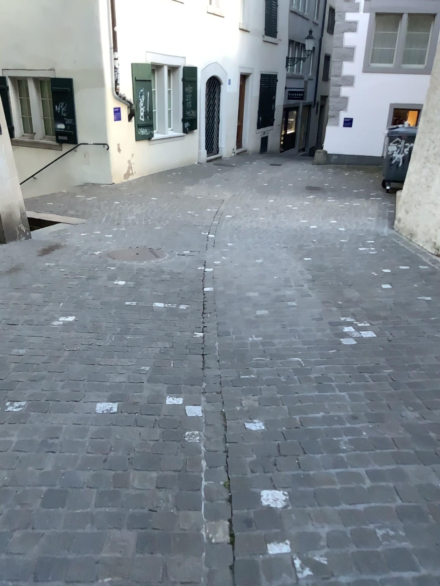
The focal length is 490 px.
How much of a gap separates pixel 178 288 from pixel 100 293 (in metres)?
0.71

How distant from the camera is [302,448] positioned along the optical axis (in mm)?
2156

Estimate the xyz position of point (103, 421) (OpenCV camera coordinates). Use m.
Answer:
(-0.55, 0.64, 2.31)

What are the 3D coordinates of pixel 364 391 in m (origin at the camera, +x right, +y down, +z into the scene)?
(0.79, 0.57, 2.65)

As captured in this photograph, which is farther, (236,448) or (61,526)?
(236,448)

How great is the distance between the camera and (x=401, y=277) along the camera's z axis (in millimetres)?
4855

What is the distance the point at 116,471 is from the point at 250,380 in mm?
1052

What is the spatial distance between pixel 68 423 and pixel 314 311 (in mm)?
2266

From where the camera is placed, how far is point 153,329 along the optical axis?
3520mm

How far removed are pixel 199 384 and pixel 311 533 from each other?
1.19 metres

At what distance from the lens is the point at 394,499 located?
1846mm

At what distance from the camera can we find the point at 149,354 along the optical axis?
122 inches

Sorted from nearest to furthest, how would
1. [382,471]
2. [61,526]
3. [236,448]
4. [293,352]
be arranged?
[61,526], [382,471], [236,448], [293,352]

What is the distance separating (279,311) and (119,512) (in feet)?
8.03

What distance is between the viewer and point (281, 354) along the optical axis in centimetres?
316

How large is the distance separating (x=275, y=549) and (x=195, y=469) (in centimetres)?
51

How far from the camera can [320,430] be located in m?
2.29

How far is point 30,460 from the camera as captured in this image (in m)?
2.00

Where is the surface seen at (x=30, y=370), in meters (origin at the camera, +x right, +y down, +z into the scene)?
(-1.08, 0.48, 2.77)

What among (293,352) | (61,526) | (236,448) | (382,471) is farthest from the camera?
(293,352)

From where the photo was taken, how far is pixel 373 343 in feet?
10.8
